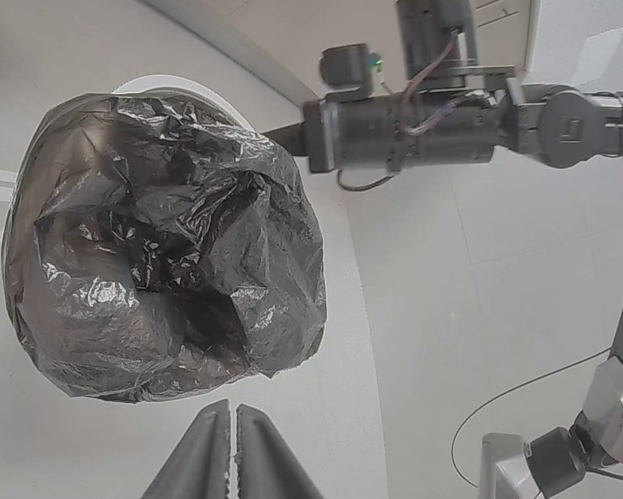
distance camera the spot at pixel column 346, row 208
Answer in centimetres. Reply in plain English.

That's 131.8 centimetres.

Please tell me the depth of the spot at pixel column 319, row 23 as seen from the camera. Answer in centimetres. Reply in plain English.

Looks like 70.0 centimetres.

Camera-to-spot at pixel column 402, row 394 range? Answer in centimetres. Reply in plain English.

The camera is 116.6 centimetres from the spot at pixel column 402, row 394.

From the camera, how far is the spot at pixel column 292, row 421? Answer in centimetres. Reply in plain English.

I'd say 71.5 centimetres.

